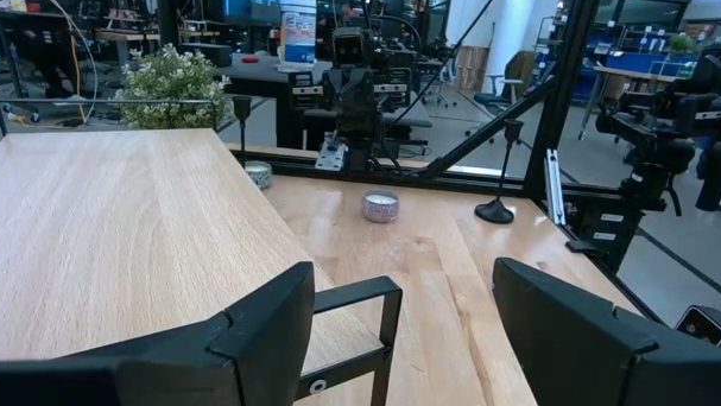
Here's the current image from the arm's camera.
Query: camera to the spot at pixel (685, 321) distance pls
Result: approx. 15.4 inches
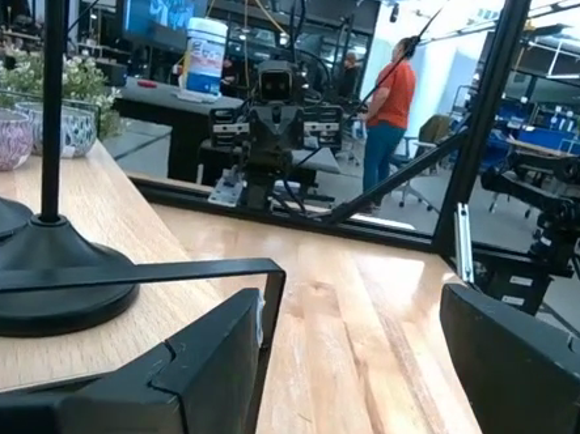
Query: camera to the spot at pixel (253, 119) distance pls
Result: approx. 22.8 inches
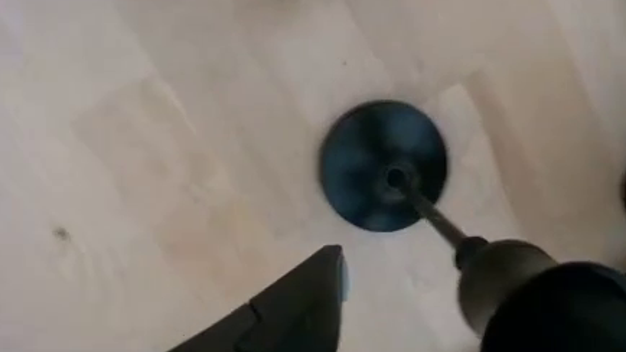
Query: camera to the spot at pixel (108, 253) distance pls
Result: approx. 9.4 inches
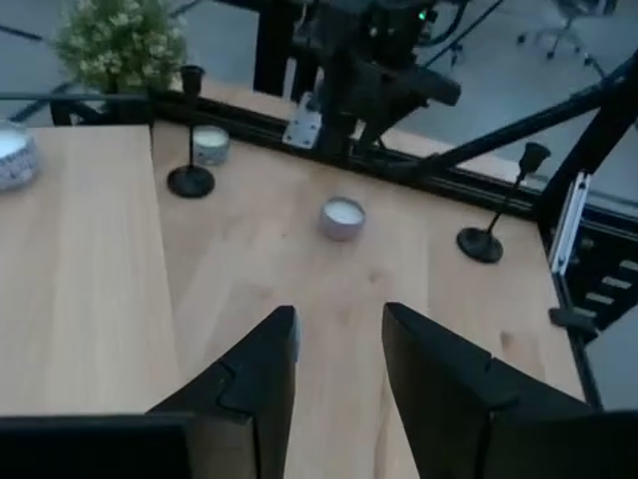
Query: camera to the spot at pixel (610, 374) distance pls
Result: approx. 66.2 inches
